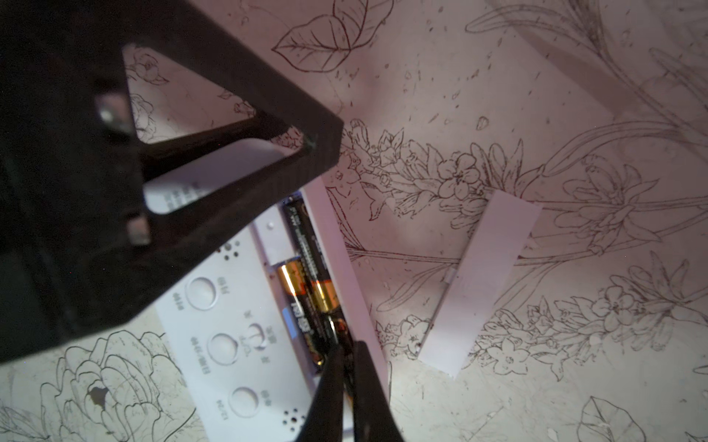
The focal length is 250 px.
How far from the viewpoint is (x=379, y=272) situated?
0.452ft

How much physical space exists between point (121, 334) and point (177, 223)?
0.528 ft

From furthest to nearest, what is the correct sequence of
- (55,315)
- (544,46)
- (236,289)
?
(544,46)
(236,289)
(55,315)

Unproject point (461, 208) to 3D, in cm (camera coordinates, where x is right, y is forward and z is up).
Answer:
(5.9, 13.0, 0.4)

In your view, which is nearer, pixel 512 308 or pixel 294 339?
pixel 294 339

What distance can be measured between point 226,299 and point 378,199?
83 mm

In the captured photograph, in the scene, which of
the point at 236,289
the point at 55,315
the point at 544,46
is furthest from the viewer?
the point at 544,46

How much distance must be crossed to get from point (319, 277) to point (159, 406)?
16.3 centimetres

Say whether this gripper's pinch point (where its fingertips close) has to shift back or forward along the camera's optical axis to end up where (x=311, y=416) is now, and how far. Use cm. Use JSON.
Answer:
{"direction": "back", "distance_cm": 3.2}

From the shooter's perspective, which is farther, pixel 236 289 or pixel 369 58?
pixel 369 58

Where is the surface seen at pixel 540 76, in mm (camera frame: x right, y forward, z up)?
(93, 119, 63)

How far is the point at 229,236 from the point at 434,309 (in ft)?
0.373

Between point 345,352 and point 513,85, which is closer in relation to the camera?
point 345,352

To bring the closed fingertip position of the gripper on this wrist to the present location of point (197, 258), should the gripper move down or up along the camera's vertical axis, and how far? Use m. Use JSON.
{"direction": "up", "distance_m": 0.041}

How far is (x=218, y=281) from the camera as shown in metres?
0.096

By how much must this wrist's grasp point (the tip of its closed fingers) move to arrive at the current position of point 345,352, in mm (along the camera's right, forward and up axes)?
(-1, 3, 1)

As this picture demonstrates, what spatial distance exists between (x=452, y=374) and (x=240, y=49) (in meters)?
0.164

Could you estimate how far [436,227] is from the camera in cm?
13.2

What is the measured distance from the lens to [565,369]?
133 mm

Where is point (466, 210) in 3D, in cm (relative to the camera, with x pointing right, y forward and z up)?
(6.2, 13.0, 0.3)

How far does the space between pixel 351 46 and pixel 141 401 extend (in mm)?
242

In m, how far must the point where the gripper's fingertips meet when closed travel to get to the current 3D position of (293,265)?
0.040

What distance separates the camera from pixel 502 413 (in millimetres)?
139

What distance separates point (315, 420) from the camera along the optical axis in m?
0.062

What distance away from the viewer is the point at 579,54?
0.117 metres

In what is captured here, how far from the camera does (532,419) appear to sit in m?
0.138

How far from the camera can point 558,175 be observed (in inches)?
4.86
